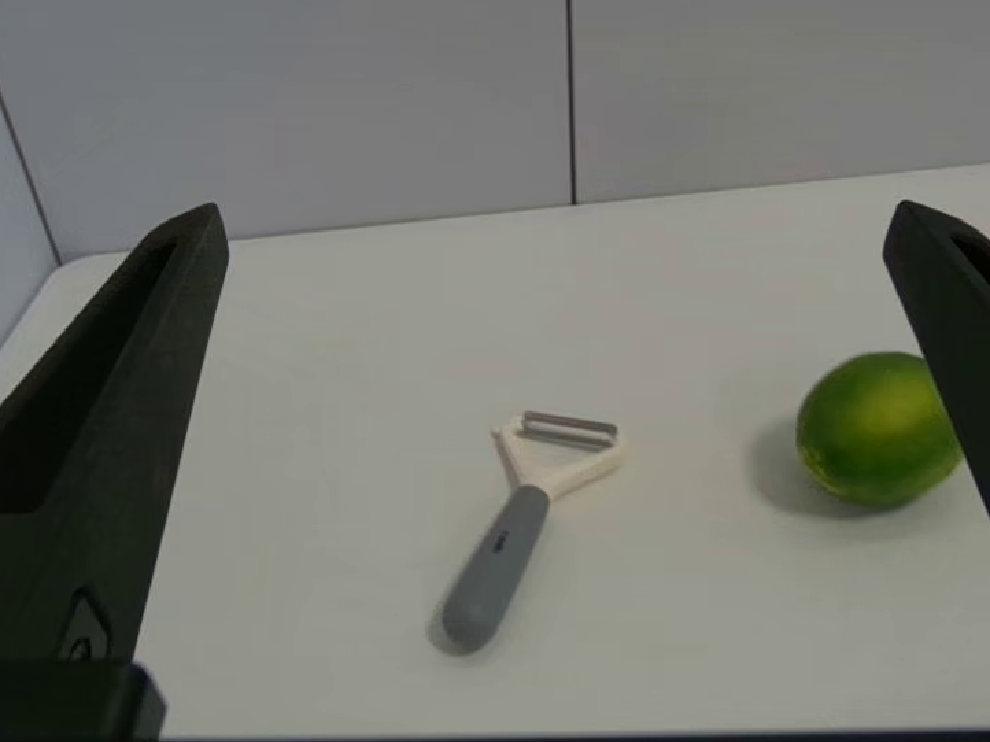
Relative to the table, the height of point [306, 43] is 149 mm.
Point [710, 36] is 126 mm above the table.
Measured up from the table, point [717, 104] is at 72 mm.
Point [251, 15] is 171 mm above the table.
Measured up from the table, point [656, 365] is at 0 mm.
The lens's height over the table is 320 mm.
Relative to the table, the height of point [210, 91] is 122 mm.
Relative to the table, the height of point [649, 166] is 27 mm.
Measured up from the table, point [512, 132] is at 67 mm.
